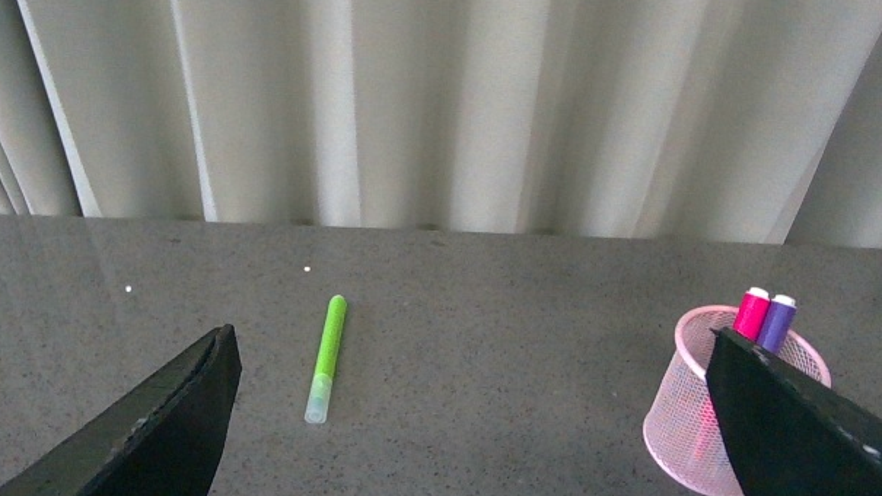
**Question:** Which way should the end effector shift to line up with the purple pen, left or right?
**Answer:** right

**Question:** If we only count the gripper's forward direction, how far is the purple pen from the fingertips?
**Answer:** around 19.7cm

